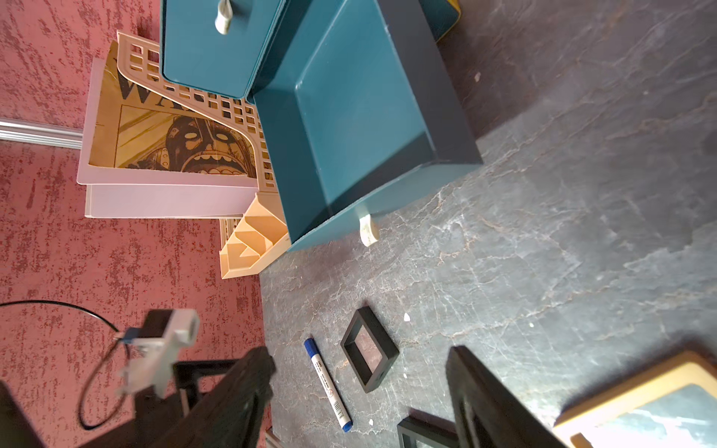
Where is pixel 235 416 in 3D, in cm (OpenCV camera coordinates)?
(-3.5, 5.4, 7.3)

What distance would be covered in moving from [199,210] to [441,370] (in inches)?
16.88

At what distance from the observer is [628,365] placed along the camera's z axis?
155 millimetres

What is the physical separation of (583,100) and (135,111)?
54.8 cm

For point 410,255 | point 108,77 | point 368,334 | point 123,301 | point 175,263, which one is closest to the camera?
point 410,255

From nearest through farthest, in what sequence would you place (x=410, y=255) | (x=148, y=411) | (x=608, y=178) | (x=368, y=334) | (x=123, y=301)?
(x=608, y=178), (x=148, y=411), (x=410, y=255), (x=368, y=334), (x=123, y=301)

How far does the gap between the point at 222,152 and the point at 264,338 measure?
45.6 centimetres

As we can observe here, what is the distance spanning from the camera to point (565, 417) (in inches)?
6.64

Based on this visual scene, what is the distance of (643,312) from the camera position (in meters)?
0.150

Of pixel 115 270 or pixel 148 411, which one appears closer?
pixel 148 411

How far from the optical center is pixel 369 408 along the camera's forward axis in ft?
1.122

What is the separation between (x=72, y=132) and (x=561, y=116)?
2.967 feet

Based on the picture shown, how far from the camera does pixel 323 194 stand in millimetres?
302

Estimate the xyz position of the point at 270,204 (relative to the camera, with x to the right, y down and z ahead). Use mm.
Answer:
(-142, -24, 431)

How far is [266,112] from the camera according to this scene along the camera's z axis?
290 millimetres

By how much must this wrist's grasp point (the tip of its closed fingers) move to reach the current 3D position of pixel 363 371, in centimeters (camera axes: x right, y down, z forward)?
(1.3, 14.0, 24.2)

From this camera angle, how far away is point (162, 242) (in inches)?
25.30

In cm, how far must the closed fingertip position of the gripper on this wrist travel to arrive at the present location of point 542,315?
17.2

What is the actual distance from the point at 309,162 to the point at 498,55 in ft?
0.689

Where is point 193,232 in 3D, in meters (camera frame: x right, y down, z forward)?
(-0.442, 0.034, 0.693)

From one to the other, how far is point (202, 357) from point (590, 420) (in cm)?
72.8

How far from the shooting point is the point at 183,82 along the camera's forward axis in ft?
0.793

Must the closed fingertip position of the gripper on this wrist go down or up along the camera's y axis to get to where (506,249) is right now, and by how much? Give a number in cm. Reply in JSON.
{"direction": "up", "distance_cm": 2.7}

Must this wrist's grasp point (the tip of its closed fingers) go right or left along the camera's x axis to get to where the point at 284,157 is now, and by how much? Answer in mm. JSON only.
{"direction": "left", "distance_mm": 79}

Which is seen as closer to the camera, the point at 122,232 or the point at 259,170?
the point at 259,170

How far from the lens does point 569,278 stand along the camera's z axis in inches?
6.99

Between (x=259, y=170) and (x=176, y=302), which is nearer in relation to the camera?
(x=259, y=170)
